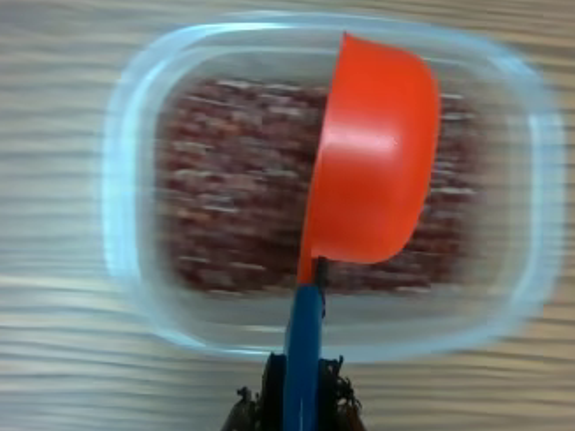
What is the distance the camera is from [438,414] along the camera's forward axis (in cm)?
28.0

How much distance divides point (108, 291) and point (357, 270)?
0.366ft

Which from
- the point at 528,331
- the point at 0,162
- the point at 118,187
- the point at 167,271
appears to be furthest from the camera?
the point at 528,331

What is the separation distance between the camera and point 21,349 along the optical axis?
0.254 meters

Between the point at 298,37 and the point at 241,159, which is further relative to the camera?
the point at 241,159

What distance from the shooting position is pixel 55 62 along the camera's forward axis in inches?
9.97

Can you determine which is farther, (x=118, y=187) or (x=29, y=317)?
(x=29, y=317)

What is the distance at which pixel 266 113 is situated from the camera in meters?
0.230

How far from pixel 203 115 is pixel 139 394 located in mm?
131

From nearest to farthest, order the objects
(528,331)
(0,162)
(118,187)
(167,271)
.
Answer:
(118,187)
(167,271)
(0,162)
(528,331)

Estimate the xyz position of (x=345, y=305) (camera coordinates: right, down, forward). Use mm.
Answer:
(26, 40, 252)

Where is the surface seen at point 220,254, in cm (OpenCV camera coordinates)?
(-2.6, 1.6, 23.0)

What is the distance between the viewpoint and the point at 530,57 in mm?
281

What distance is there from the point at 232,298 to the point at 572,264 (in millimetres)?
177

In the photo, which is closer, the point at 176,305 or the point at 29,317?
the point at 176,305

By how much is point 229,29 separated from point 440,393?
0.199m

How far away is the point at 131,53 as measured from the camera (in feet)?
0.844

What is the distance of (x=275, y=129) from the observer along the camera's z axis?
0.231 m

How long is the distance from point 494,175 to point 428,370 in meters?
0.105

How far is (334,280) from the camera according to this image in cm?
24.7

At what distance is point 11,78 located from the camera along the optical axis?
251 millimetres

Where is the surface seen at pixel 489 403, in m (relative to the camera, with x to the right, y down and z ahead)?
(0.103, 0.096, 0.283)

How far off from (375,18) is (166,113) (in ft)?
0.379
